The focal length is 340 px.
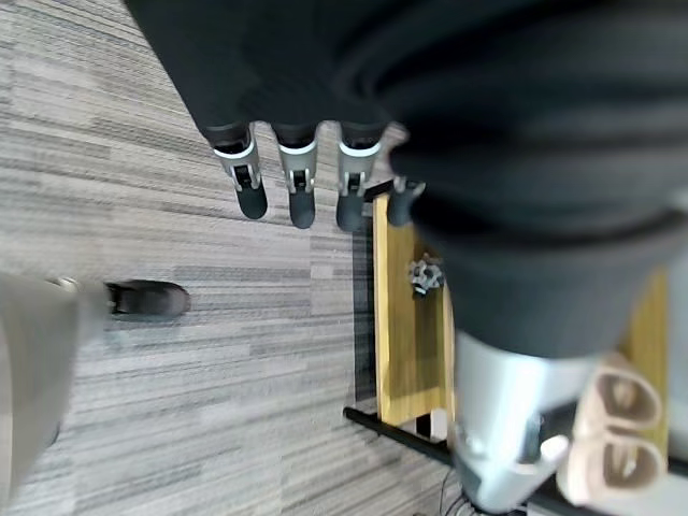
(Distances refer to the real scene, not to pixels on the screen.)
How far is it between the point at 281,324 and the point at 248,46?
693 millimetres

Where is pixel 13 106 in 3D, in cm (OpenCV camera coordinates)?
(-48.5, -25.0, 46.7)

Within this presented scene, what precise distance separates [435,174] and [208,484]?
0.75 metres

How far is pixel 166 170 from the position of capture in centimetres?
59.1

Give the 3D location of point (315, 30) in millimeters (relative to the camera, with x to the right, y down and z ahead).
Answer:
(-6, -44, 58)

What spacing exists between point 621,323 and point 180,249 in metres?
0.66

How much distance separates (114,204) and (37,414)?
466 millimetres

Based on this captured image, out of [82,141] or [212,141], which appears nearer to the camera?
[212,141]

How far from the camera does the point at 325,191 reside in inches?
31.75

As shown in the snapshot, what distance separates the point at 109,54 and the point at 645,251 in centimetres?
74.9

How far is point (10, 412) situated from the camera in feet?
0.49

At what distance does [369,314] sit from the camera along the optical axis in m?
0.90

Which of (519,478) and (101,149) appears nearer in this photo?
(519,478)

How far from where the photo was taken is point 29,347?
0.18m

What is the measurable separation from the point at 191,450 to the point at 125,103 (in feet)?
2.02

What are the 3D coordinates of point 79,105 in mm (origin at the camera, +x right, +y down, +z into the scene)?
(-423, -272, 515)

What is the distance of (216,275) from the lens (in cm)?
64.5

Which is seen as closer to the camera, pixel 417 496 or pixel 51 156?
pixel 51 156

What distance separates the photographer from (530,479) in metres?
0.07

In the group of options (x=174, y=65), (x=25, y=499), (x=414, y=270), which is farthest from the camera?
(x=414, y=270)

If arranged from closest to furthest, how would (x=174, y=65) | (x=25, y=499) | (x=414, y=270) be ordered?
(x=174, y=65)
(x=25, y=499)
(x=414, y=270)

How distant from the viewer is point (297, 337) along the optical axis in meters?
0.76

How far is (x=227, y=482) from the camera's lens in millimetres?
651
